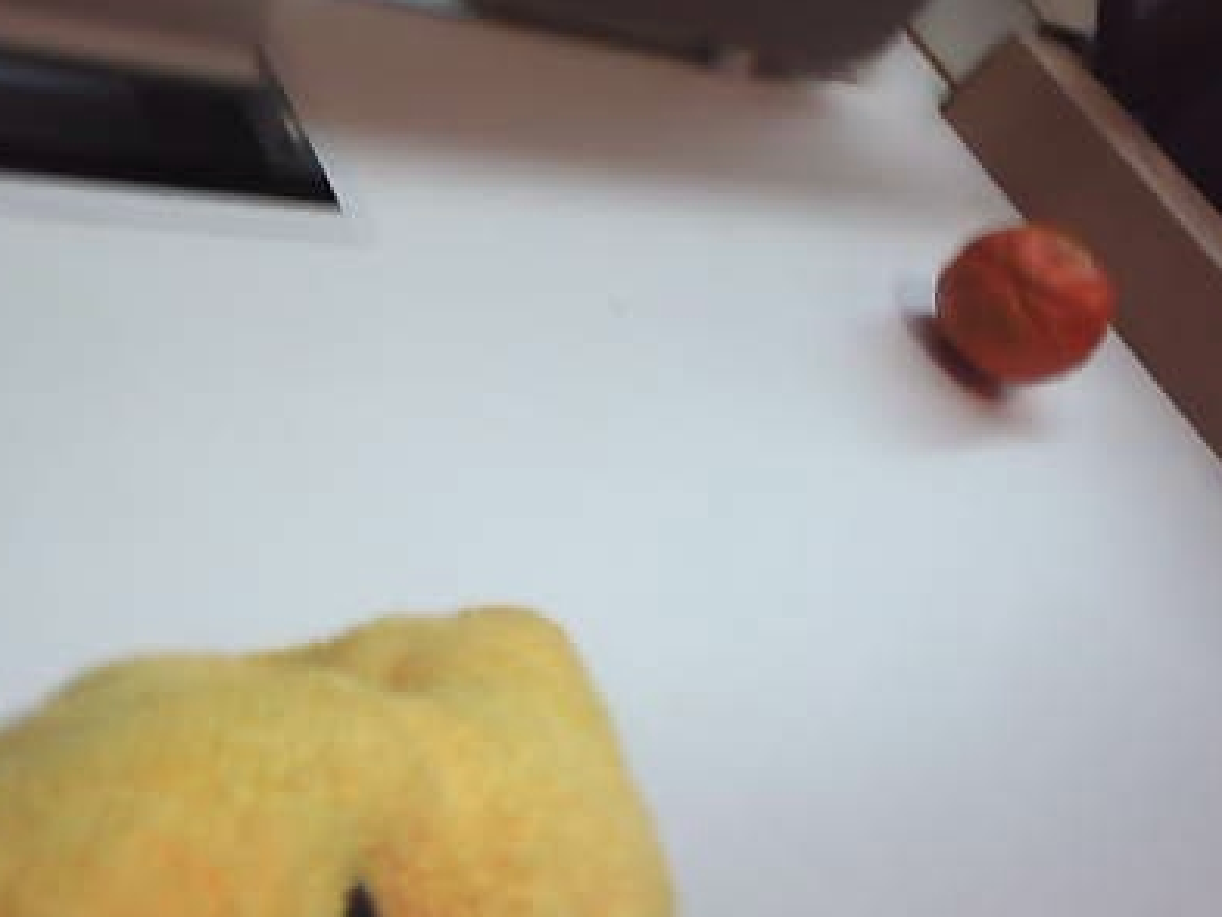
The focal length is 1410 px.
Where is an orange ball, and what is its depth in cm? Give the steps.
Pixel: (1020, 304)
Edges: (969, 247), (1081, 360)
Size in pixels = √((1081 − 969)² + (360 − 247)²) = 159 px
Physical size ≈ 7.5 cm
Distance = focal length × physical size ÷ size in pixels = 1410 × 7.5 ÷ 159 = 66.5 cm
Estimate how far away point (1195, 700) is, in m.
0.608
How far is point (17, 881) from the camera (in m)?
0.085
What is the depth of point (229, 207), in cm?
51.7
